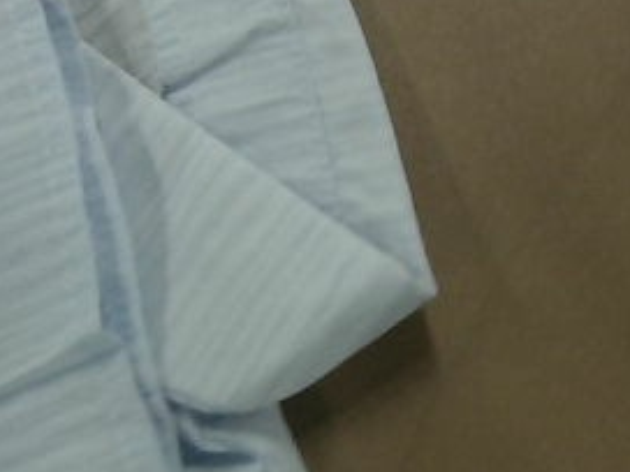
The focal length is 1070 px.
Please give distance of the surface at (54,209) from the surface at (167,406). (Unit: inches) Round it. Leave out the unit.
2
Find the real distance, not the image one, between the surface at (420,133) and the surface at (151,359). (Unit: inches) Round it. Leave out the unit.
3
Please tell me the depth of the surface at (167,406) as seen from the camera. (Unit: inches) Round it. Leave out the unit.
8
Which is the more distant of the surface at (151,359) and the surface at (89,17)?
surface at (89,17)
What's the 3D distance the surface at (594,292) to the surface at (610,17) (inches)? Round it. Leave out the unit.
2
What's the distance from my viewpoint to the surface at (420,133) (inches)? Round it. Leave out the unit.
9
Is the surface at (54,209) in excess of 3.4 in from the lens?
yep
